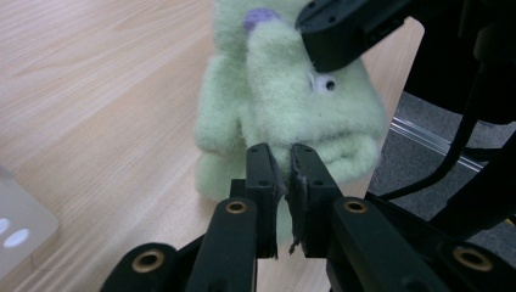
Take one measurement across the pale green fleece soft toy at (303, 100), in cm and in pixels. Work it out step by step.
True span ≈ 8.4 cm
Edge pixels: (200, 100), (379, 100)
Span in the image = 379 - 200 = 179 px
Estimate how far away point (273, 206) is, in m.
0.074
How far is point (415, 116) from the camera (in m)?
1.172
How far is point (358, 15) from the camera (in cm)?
9.6
